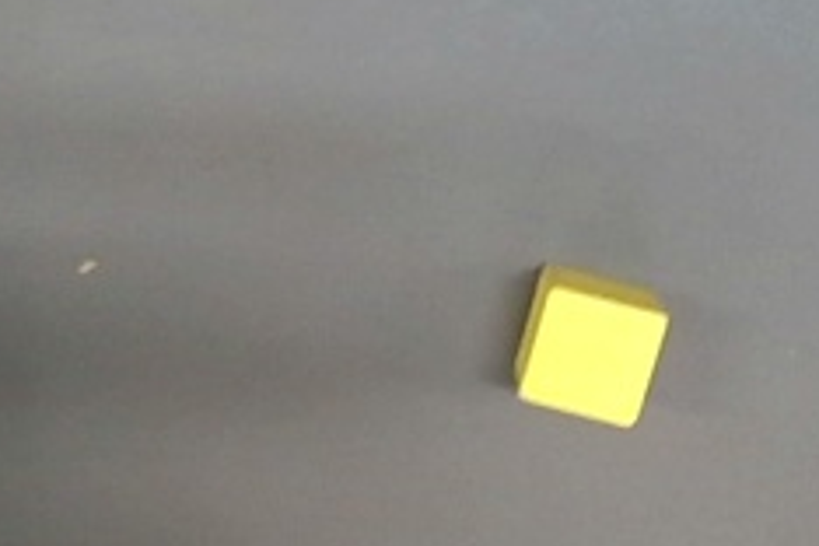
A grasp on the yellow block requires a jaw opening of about 55 millimetres.
